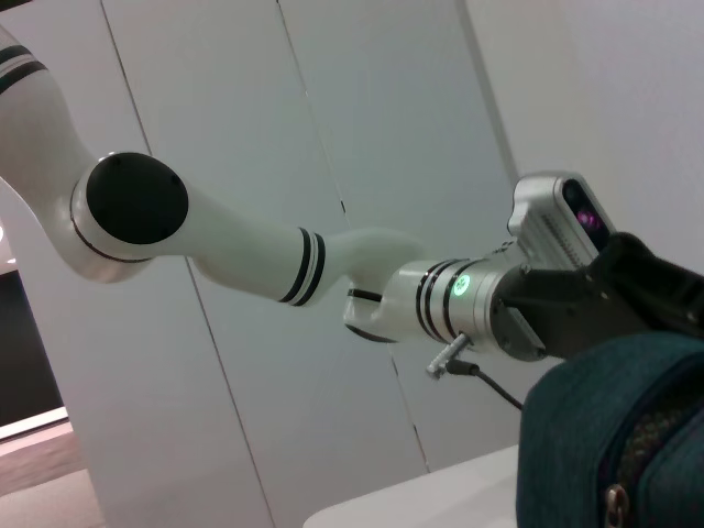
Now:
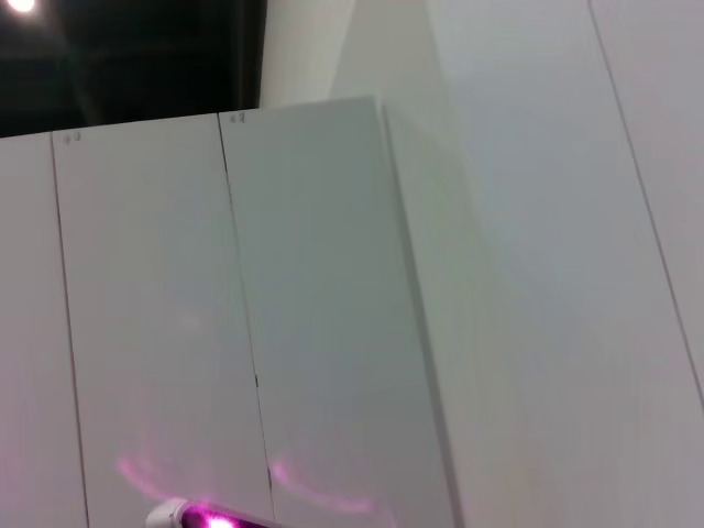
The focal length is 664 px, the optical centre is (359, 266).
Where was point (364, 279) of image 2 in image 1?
[432, 77]
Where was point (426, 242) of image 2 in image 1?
[494, 21]
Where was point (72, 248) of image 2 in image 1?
[142, 90]
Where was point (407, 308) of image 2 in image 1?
[479, 99]
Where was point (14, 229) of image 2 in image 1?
[85, 80]
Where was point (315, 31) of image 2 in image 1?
out of view
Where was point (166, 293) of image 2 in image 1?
[241, 121]
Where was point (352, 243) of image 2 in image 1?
[415, 40]
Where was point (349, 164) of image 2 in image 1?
out of view
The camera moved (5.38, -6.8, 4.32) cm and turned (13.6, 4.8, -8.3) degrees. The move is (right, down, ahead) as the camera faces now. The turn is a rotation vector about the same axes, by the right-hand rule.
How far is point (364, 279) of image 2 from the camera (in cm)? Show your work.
Match in image 1: (432, 77)
Lens distortion: small
Without the rotation = (432, 77) rotated by (-13.6, -4.8, 8.3) degrees = (389, 248)
Disparity in y = 248 - 279 = -31 px
Pixels from centre = 248 - 266 = -18 px
Depth = (focal length × move down - pixels from centre × move ahead) / disparity = (664 × (-6.8) - (-18) × 4.32) / (-31) = (-4515.2 - (-77.76)) / (-31) = -4437.44 / (-31) = 143.1 cm
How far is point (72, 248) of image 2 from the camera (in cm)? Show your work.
Match in image 1: (142, 90)
Lens distortion: small
Without the rotation = (142, 90) rotated by (-13.6, -4.8, 8.3) degrees = (105, 216)
Disparity in x = 105 - 72 = 33 px
Pixels from centre = 105 - 359 = -254 px
Depth = (focal length × move right - pixels from centre × move ahead) / disparity = (664 × 5.38 - (-254) × 4.32) / 33 = (3572.32 - (-1097.28)) / 33 = 4669.6 / 33 = 141.5 cm
